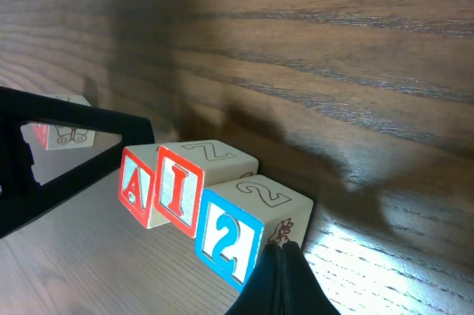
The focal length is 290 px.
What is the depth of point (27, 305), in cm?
41.7
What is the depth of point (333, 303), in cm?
11.4
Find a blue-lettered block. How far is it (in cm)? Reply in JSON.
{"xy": [255, 213], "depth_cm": 9.1}
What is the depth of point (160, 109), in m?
0.17
